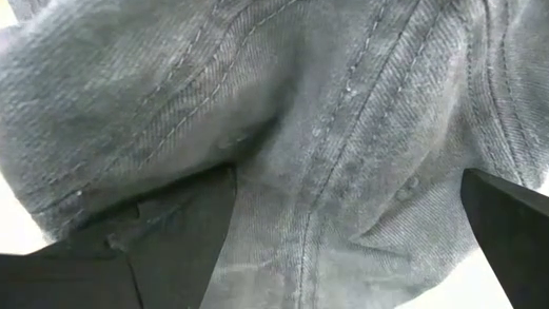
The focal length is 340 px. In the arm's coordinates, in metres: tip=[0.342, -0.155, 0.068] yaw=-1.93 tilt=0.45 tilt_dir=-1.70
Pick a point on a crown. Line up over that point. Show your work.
Crown: pixel (333, 141)
Where the gripper would land: (346, 182)
Offset right in the image ≈ -0.007 m
Offset up in the image ≈ 0.016 m
Image right, in the arm's axes = (cos(yaw), sin(yaw)) = (cos(-1.93), sin(-1.93)) = (-0.352, -0.936)
Image up, in the arm's axes = (-sin(yaw), cos(yaw)) = (0.936, -0.352)
Move = offset right × image right + offset up × image up = -0.007 × (-0.352, -0.936) + 0.016 × (0.936, -0.352) = (0.017, 0.001) m
New position = tip + move = (0.342, -0.155) + (0.017, 0.001) = (0.359, -0.154) m
Distance to move = √(0.017² + 0.001²) = 0.017 m
Lined up before moving (within 0.02 m)? 0.017 < 0.02, so yes
